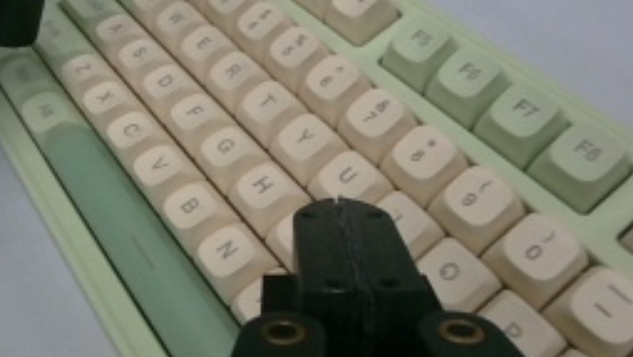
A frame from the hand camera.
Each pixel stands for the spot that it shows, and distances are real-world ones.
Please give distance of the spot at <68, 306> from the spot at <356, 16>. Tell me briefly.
It comes to 13 centimeters.

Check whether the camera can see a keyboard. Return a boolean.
True

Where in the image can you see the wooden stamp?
I'd need a view that shows the wooden stamp, and this one doesn't.

